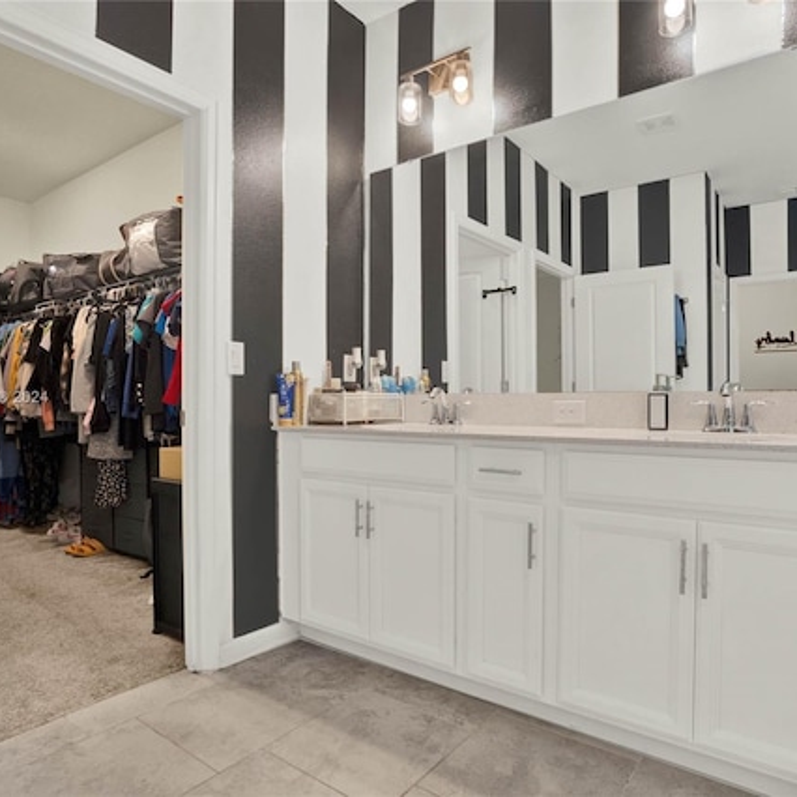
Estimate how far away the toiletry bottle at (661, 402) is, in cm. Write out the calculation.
Endpoints: (661, 374), (656, 431)
True size ~ 20.1 cm
Apparent size = sqrt((661 - 656)**2 + (431 - 374)**2) = 57 px
Focal length ~ 600 px
Distance from the camera = focal length * true size / apparent size = 600 * 20.1 / 57 = 211.6 cm
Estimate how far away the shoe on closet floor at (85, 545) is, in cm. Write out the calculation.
Endpoints: (63, 549), (106, 549)
True size ~ 28.1 cm
Apparent size = 106 - 63 = 43 px
Distance from the camera = focal length * true size / apparent size = 600 * 28.1 / 43 = 392.1 cm
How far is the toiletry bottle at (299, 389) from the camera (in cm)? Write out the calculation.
Endpoints: (298, 362), (300, 425)
True size ~ 26.9 cm
Apparent size = sqrt((300 - 298)**2 + (425 - 362)**2) = 63 px
Distance from the camera = focal length * true size / apparent size = 600 * 26.9 / 63 = 256.2 cm
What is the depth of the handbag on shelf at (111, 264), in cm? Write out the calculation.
Endpoints: (112, 249), (112, 285)
True size ~ 23.6 cm
Apparent size = 285 - 249 = 36 px
Distance from the camera = focal length * true size / apparent size = 600 * 23.6 / 36 = 393.3 cm
